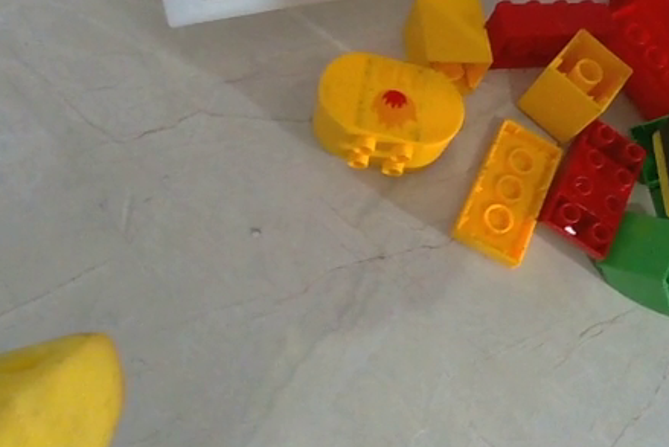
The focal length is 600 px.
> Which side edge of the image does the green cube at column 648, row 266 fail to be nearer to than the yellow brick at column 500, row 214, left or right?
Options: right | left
left
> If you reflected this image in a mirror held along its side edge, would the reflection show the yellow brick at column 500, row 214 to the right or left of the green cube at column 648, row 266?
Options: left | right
right
